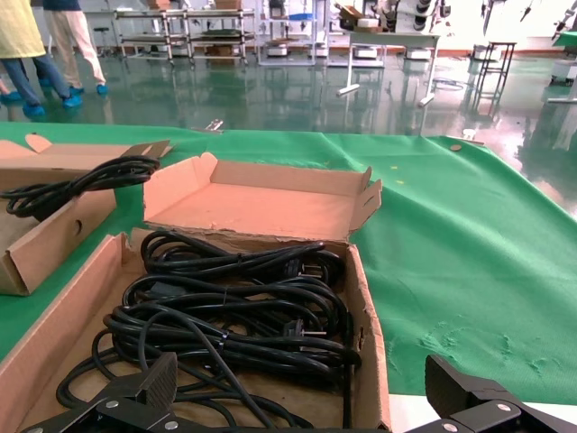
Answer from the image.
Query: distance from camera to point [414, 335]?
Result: 11.7 inches.
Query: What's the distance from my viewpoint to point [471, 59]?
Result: 154.9 inches.
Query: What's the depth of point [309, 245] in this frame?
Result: 12.6 inches.
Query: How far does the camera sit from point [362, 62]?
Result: 158.2 inches.
